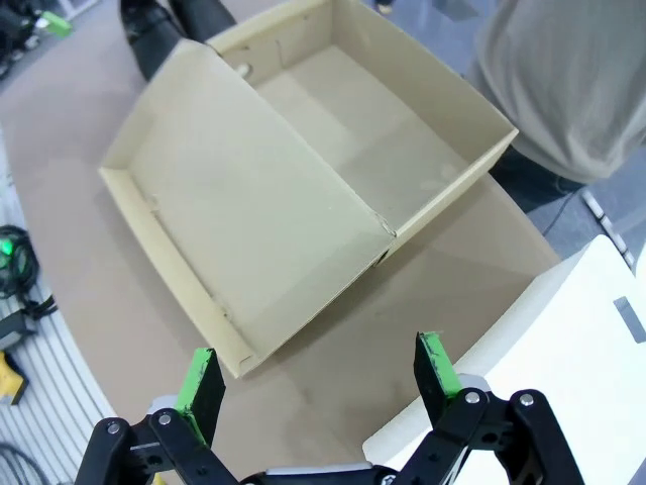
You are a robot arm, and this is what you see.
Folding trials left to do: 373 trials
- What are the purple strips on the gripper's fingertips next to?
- The strips on the gripper's fingertips are green, not purple, and they sit against the black finger parts.
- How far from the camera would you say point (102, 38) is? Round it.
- 22 inches.
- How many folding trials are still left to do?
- 373 trials
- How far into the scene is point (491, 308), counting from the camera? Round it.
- 17 inches.
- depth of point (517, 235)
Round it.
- 18 inches.
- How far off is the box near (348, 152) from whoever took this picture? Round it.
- 19 inches.
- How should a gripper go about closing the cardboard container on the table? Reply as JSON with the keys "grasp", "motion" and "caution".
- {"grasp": "hold the free outer edge of the lid", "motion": "lift it and swing it over the hinge onto the base", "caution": "use light force so the cardboard does not bend or tear"}
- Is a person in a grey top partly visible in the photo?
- Yes, a person in a grey top is partly visible at the upper right.
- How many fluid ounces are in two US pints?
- 32 fluid ounces
